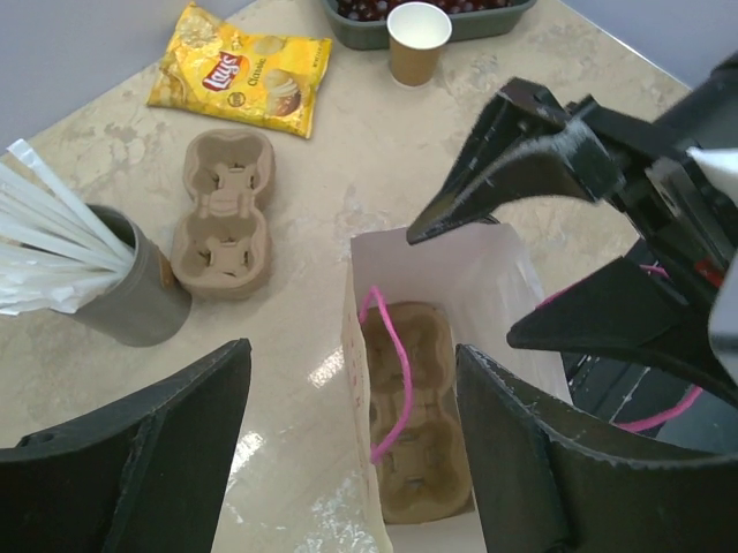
Prompt: Quick one: depth of pixel (343, 256) in inches?
Response: 23.0

Prompt: How do pixel (127, 477) and pixel (551, 204) compare, which is closer to the camera?
Response: pixel (127, 477)

Prompt: What's the depth of pixel (128, 237) in this frame in inches?
Response: 18.2

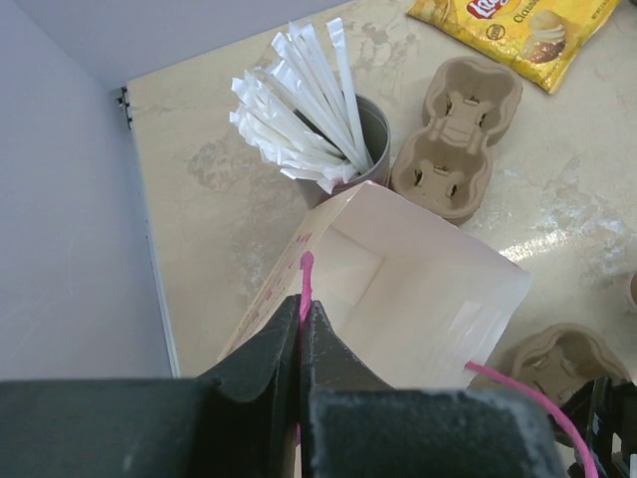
Prompt: Quick one: depth of pixel (140, 321) in inches?
Response: 18.7

Prompt: How do pixel (271, 137) and pixel (619, 350) compare, which is closer to the camera?
Response: pixel (271, 137)

Prompt: What's the depth of pixel (358, 181) in this frame in inches?
Response: 14.3

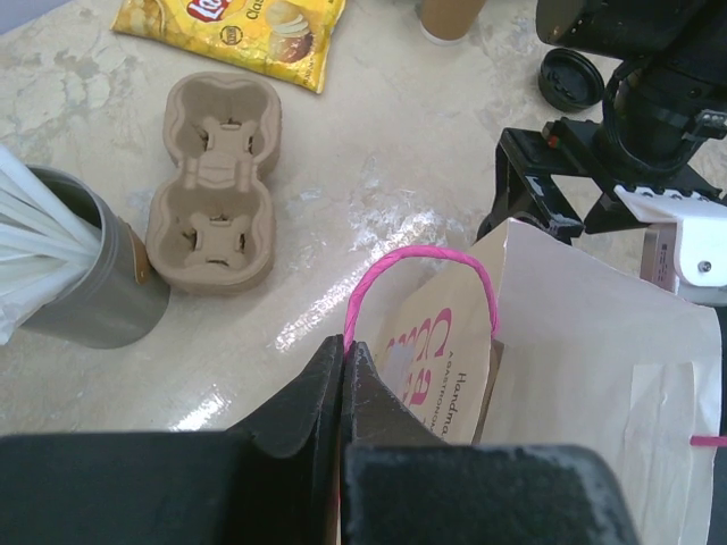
Prompt: Quick one: depth of pixel (224, 287) in inches?
Response: 14.8

Prompt: How do pixel (308, 326) and pixel (525, 174) compare, which is closer to the camera?
Response: pixel (525, 174)

Prompt: What's the depth of pixel (407, 199) in this frame in inches?
Response: 19.7

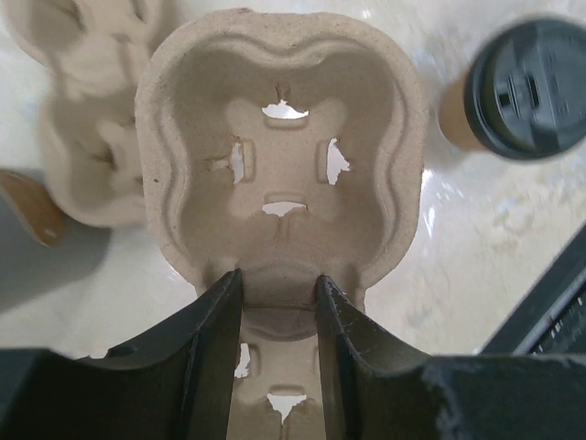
Prompt: Quick one: depth of pixel (463, 120) in inches?
Response: 10.4

Prompt: How do pixel (273, 160) and pixel (260, 268) compare, which is closer to the camera?
Response: pixel (260, 268)

Prompt: What's the depth of pixel (388, 156) in this frame in inches?
Response: 5.1

